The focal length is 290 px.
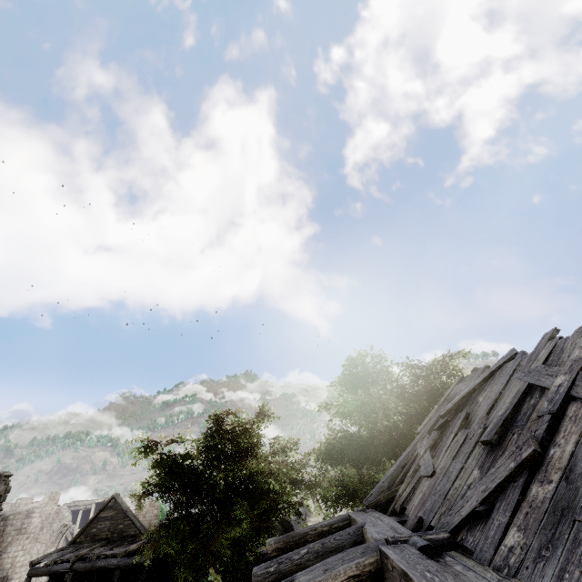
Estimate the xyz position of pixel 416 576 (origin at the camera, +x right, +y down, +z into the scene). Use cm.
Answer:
(125, 284, 289)

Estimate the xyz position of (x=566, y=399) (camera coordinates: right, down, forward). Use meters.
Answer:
(3.71, 1.47, 3.93)

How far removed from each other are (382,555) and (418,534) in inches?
29.5

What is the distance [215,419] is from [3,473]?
49.1ft

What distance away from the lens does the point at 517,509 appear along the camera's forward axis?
3.40 meters

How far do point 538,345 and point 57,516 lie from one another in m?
51.4

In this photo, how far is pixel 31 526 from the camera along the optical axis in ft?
111

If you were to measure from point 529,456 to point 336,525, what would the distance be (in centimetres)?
607

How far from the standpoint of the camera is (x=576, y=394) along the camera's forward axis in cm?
382

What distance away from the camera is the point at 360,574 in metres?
3.91

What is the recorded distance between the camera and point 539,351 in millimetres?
5805

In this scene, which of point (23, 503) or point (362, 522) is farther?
point (23, 503)

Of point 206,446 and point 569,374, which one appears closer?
point 569,374

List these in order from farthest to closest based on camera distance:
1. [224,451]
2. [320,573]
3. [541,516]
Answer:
[224,451] > [320,573] > [541,516]

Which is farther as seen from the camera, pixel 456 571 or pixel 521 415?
pixel 521 415

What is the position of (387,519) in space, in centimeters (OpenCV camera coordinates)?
(194, 457, 582)

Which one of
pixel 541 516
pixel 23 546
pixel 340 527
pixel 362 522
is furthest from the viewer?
pixel 23 546

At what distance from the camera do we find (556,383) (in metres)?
4.29

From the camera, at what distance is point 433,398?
48.7 ft

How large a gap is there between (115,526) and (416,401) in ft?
84.6

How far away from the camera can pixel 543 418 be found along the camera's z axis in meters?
3.95

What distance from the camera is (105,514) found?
2412 centimetres

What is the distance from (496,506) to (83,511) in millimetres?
64668
